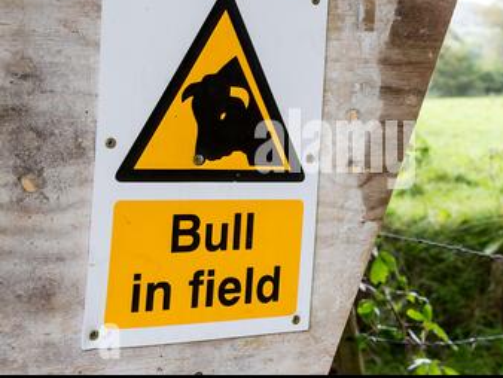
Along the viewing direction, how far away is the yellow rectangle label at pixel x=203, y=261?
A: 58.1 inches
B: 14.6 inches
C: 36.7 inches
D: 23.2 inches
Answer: C
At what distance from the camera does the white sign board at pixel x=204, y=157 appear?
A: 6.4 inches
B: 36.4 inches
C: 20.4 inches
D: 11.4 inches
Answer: B
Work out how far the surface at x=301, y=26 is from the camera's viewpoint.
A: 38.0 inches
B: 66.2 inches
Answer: A
